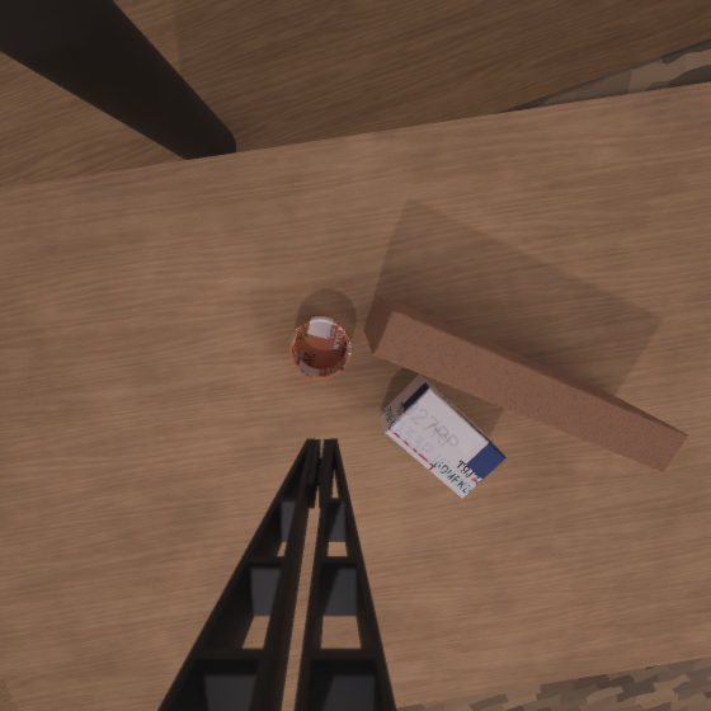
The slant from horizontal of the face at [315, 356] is 0°.
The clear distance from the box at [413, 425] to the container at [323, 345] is 0.040 m.
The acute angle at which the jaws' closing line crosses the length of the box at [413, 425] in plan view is 43°.
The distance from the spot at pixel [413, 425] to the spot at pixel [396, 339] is 0.066 m.
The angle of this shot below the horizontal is 75°.
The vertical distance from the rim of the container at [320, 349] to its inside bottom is 0.014 m.
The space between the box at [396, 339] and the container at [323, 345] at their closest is 0.009 m.
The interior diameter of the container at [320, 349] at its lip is 0.031 m.
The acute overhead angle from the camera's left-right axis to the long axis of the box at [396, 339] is 23°.
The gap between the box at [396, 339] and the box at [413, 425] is 0.011 m.
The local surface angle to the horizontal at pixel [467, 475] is 0°.
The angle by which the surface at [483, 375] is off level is 0°.
